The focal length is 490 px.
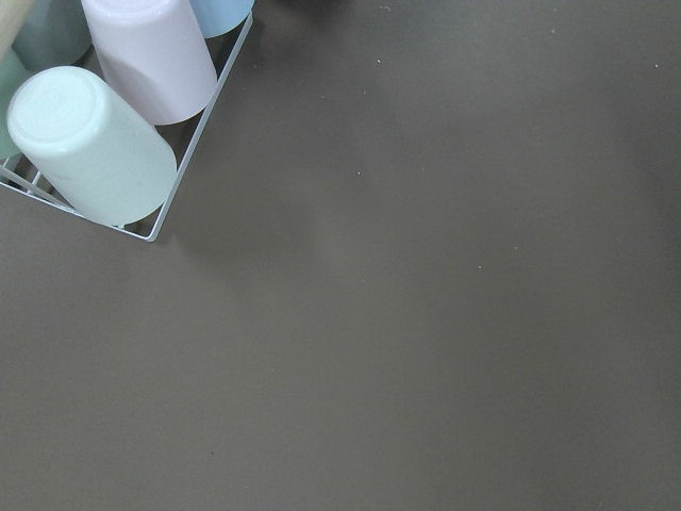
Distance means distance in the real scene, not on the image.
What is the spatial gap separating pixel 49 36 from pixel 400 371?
14.17 inches

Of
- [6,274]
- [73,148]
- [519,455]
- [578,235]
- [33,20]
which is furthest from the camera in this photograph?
[578,235]

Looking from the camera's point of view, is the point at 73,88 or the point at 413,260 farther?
the point at 413,260

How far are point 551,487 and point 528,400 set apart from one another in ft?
0.247

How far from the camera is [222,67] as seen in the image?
0.442 m

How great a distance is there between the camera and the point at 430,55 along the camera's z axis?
0.468 metres

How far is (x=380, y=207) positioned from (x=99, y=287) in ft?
0.810

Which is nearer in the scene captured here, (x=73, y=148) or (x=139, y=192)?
(x=73, y=148)

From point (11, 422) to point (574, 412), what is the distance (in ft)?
1.536

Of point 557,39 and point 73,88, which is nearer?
point 73,88

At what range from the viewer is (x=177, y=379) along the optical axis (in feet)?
1.326

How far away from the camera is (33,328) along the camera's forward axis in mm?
397

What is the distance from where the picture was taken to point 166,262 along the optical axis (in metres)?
0.416

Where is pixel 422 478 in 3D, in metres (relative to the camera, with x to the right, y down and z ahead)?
(0.069, 0.185, 0.416)

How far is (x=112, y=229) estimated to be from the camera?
16.31 inches

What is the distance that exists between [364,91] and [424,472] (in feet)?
1.115

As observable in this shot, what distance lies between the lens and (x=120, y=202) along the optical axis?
0.311 m

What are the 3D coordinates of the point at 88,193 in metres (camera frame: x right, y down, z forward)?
(-0.151, -0.039, 0.295)

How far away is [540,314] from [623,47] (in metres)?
0.285

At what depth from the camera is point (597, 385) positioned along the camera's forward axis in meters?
0.444

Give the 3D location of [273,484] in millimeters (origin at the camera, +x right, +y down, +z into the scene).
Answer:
(-54, 184, 402)

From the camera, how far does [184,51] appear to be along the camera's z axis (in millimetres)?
306

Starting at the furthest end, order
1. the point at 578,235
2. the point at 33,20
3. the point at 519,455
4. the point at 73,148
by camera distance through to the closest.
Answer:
the point at 578,235, the point at 519,455, the point at 33,20, the point at 73,148
